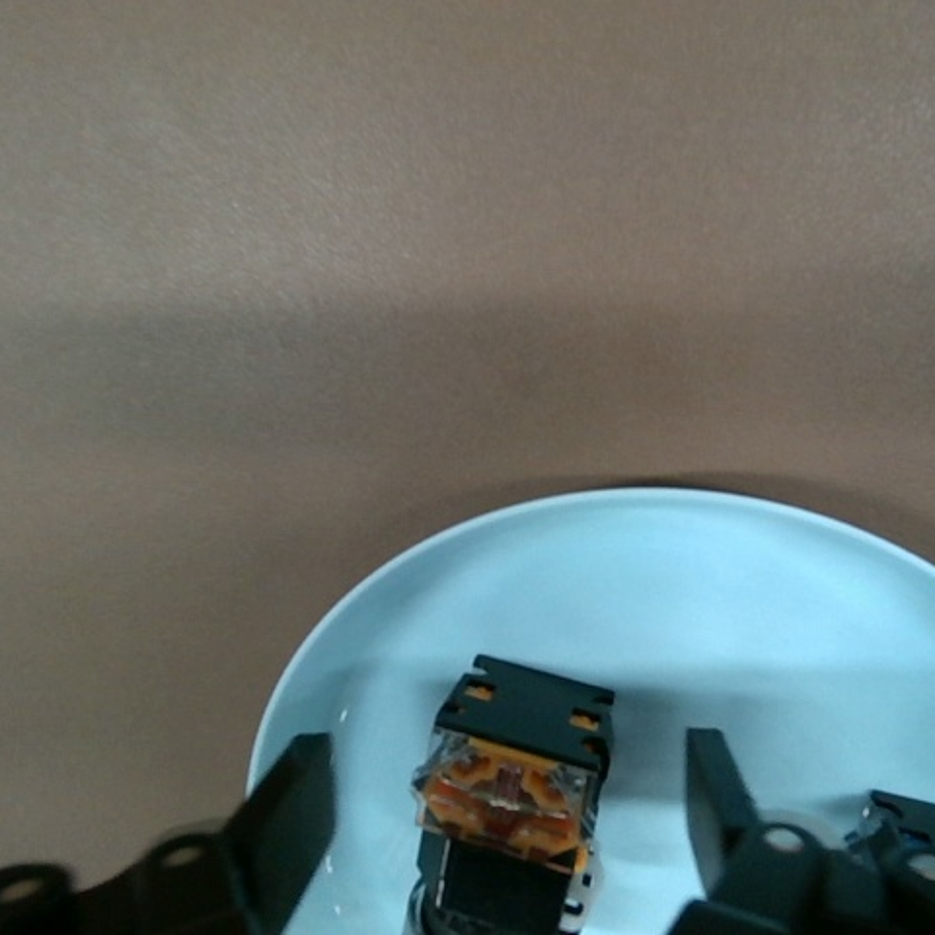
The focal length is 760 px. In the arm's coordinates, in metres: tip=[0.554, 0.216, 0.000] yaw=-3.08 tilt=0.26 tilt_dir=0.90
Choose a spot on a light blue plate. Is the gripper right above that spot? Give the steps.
Light blue plate: pixel (764, 622)
Going straight down, the gripper lands at: (514, 761)
Gap right in the image ≈ 0.052 m
Gap up in the image ≈ 0.034 m
Image right, in the arm's axes = (cos(yaw), sin(yaw)) = (cos(-3.08), sin(-3.08)) = (-0.998, -0.062)
Image up, in the arm's axes = (-sin(yaw), cos(yaw)) = (0.062, -0.998)
Move = gap right * image right + gap up * image up = 0.052 * (-0.998, -0.062) + 0.034 * (0.062, -0.998) = (-0.050, -0.037) m
Goal = tip + move = (0.554, 0.216) + (-0.050, -0.037) = (0.504, 0.179) m
Length of the move = sqrt((-0.050)^2 + (-0.037)^2) = 0.062 m
Lined up (within 0.02 m)? 0.062 >= 0.02, so no
